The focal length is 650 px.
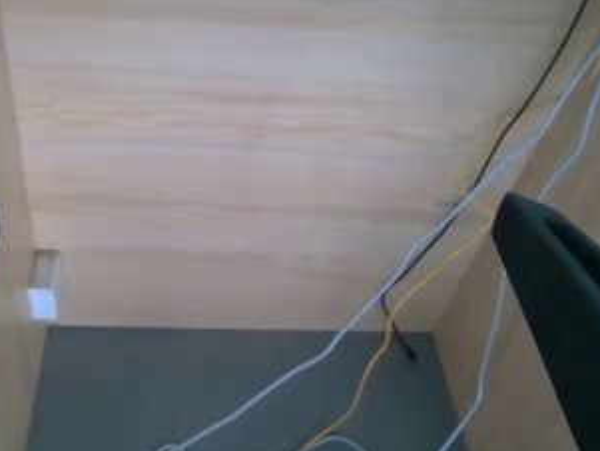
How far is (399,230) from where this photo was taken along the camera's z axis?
3.626ft

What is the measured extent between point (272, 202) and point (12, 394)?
18.06 inches

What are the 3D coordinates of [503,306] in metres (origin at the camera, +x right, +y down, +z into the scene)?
(0.306, 0.127, 1.095)

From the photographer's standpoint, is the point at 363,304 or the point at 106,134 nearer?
the point at 106,134

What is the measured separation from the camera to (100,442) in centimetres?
102.9

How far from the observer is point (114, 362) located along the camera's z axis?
1122mm

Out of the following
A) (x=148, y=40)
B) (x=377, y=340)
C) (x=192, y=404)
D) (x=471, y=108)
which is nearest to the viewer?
(x=148, y=40)

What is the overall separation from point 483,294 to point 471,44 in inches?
16.64

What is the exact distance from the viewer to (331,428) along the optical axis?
113.2 cm

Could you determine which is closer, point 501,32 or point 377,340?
point 501,32

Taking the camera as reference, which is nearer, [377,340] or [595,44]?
[595,44]

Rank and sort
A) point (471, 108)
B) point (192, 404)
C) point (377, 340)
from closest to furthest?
point (471, 108) < point (192, 404) < point (377, 340)

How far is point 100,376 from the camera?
1.099m

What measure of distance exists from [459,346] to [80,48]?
0.786m

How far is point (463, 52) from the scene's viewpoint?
0.892 m

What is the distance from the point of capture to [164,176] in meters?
0.949

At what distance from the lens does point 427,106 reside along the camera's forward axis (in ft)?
3.093

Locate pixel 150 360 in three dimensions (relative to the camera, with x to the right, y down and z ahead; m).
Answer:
(-0.257, 0.235, 1.141)

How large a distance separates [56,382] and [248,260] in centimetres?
37.4

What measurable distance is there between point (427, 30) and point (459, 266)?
45.0 cm

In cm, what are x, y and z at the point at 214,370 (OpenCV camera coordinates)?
(-14.8, 25.2, 115.6)

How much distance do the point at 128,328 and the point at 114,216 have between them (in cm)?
26.9

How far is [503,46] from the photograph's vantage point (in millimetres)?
897
